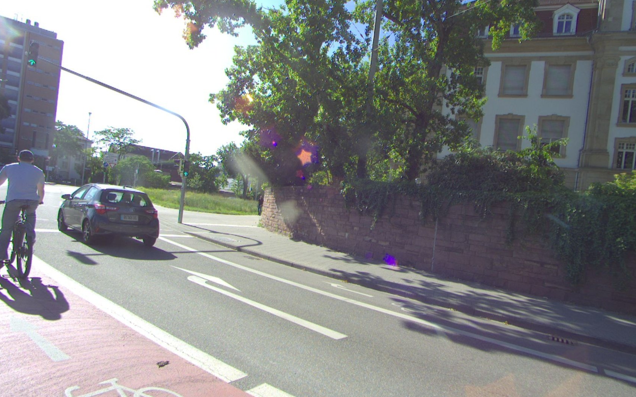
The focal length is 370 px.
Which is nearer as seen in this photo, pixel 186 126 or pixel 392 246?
pixel 392 246

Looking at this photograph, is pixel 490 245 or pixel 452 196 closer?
pixel 490 245

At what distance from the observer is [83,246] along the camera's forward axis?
9.27 metres

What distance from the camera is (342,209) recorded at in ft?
46.7

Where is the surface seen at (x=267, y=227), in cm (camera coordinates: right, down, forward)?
(-293, 163, 2173)

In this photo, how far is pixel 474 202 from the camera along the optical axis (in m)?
10.3

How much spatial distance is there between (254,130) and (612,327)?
15.8 metres

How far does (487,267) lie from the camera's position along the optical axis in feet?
32.6

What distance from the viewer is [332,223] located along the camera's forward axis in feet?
48.2

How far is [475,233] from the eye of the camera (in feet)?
33.6

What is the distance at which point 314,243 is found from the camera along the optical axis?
15632mm

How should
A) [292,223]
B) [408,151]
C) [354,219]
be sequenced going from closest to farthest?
[354,219]
[292,223]
[408,151]

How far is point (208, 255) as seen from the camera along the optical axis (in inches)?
409

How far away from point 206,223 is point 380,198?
12112 mm

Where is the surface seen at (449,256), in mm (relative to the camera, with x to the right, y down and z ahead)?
(3855, 1627, 10683)

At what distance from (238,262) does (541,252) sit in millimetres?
7767

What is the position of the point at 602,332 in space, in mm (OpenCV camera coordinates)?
(5162, 2331, 6469)

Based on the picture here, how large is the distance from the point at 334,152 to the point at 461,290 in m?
7.97

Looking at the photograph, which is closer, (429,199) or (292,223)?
(429,199)

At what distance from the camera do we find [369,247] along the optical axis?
1291 cm

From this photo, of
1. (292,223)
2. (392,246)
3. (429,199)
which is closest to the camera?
(429,199)

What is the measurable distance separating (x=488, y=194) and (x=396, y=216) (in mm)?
3018

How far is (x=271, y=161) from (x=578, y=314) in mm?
14372
